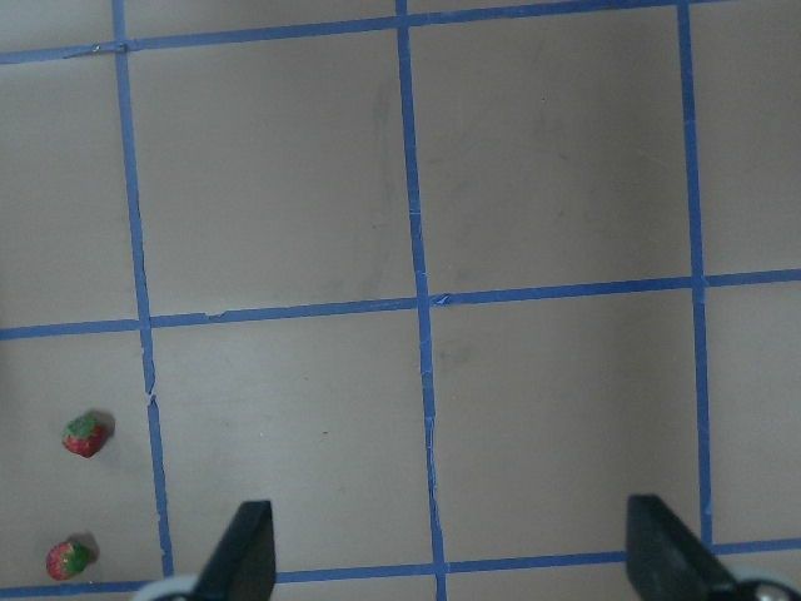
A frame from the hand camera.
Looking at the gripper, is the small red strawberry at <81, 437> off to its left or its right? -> Left.
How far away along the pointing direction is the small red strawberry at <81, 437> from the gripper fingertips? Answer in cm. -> 32.3cm.
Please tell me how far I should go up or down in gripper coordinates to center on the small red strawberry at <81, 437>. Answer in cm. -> 9.2cm down.
